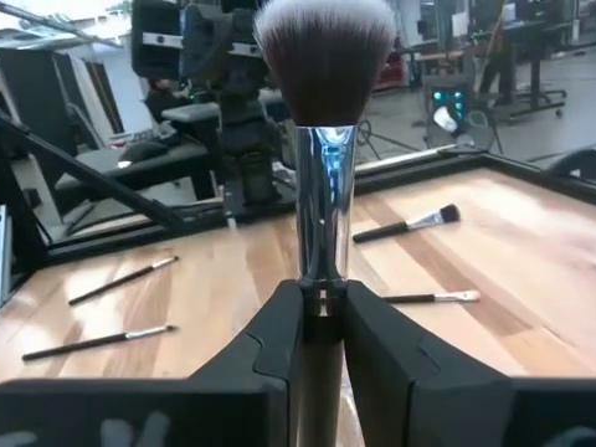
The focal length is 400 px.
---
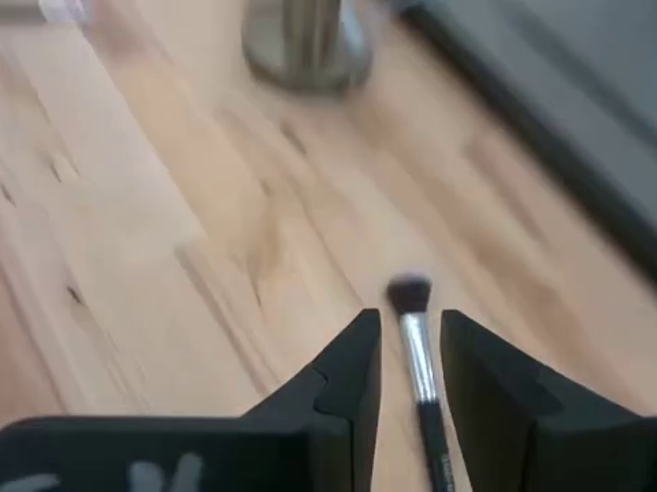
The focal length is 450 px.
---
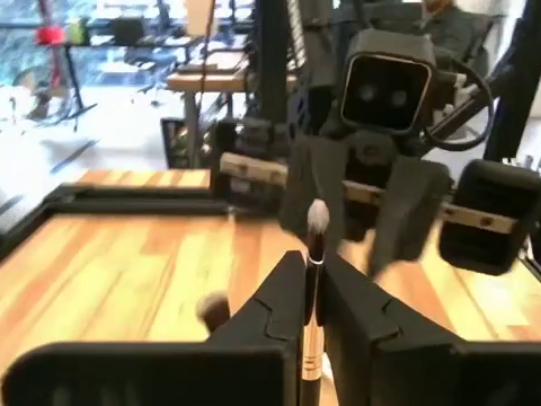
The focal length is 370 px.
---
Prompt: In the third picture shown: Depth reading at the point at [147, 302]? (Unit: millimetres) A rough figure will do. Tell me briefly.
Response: 440 millimetres, roughly.

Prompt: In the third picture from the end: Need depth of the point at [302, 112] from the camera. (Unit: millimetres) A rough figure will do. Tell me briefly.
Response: Approximately 88 millimetres.

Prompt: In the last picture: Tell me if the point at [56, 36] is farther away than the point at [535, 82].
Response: Yes

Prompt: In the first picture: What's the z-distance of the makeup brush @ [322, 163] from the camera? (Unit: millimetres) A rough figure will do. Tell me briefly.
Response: Roughly 90 millimetres.

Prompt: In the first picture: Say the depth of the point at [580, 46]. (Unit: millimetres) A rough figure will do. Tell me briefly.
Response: 4320 millimetres, roughly.

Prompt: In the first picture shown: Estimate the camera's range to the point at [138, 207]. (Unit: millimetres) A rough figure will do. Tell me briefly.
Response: Estimated at 591 millimetres.

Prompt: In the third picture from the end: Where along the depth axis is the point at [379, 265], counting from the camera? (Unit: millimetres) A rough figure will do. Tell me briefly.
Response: Depth: 427 millimetres.

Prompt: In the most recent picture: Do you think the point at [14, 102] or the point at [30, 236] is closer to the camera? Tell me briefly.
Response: That's the point at [30, 236].

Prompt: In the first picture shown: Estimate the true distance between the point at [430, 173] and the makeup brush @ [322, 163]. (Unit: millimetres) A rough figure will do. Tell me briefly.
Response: ~606 millimetres

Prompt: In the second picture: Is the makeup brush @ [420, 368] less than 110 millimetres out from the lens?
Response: No

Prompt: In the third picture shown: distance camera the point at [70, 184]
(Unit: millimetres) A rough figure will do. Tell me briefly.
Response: 689 millimetres.

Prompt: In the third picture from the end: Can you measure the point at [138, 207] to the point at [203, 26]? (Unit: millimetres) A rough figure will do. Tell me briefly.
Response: They're about 343 millimetres apart.

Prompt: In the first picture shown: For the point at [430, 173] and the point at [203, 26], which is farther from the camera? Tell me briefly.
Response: I think the point at [430, 173].

